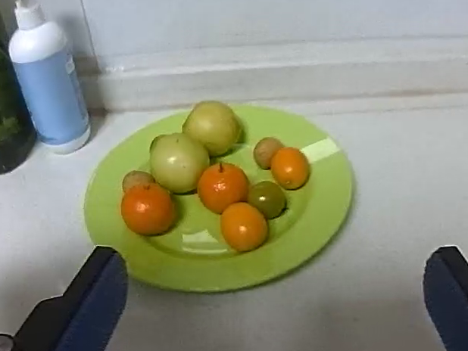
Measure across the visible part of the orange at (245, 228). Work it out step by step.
Actual size ≈ 3.5 cm
Endpoints: (225, 209), (261, 244)
Apparent size = √((261 - 225)² + (244 - 209)²) = 50 px
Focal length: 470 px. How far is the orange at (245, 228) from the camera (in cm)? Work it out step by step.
Depth = focal length · actual size / apparent size = 470 · 3.5 / 50 = 32.9 cm
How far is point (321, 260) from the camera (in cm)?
32.8
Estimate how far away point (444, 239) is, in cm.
33.5
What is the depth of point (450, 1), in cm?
46.5
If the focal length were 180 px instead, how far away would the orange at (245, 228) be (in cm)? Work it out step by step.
Depth = focal length · actual size / apparent size = 180 · 3.5 / 50 = 12.6 cm
